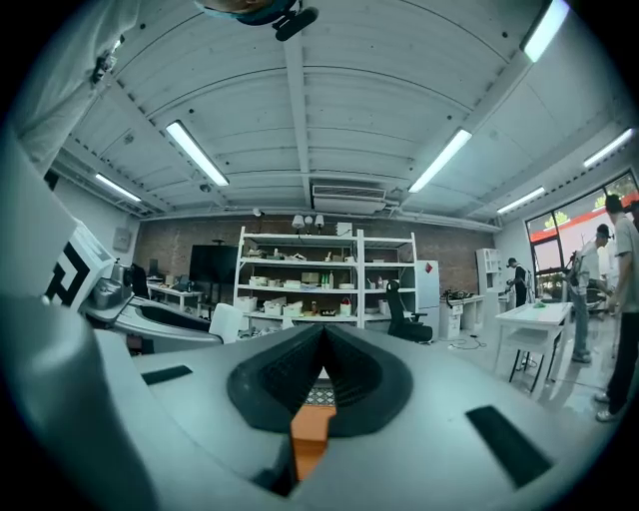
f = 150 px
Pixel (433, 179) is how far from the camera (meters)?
about 2.165 m

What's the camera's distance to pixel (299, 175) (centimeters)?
about 217.4 cm

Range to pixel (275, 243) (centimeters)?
about 284.9 cm

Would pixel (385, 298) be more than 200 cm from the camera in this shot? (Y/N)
Y

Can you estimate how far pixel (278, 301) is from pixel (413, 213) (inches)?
about 125.1 in

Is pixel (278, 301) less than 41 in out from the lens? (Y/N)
N

